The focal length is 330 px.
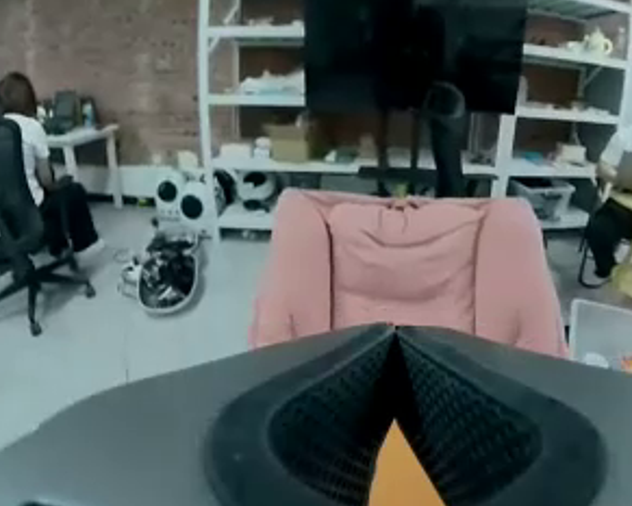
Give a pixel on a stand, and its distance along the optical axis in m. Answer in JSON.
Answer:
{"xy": [415, 142], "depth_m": 1.784}

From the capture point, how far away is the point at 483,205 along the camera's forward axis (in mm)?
730

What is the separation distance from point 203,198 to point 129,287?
2.518 feet

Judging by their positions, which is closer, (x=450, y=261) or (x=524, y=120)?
(x=450, y=261)

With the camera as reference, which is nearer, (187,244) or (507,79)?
(507,79)

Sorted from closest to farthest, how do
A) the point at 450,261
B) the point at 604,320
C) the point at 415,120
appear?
the point at 450,261 → the point at 604,320 → the point at 415,120

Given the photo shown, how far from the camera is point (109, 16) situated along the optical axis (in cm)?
217.6

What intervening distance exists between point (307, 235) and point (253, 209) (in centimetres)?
174.3

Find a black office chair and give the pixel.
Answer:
[18,222]

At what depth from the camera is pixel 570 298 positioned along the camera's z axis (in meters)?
1.58

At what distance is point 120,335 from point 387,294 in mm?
1426

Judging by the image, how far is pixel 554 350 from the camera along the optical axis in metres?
0.54

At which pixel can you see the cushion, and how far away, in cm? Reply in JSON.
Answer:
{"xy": [413, 270], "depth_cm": 74.5}

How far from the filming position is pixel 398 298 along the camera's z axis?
77.0 centimetres

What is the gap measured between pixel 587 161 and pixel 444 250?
2.35 meters

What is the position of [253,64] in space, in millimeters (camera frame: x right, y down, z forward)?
(-538, -1403, 2250)

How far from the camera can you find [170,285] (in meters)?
1.74

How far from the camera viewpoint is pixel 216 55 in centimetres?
225.9

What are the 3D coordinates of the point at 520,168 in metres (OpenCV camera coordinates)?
(1.390, -0.534, 1.901)

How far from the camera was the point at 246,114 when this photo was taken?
243.9 centimetres
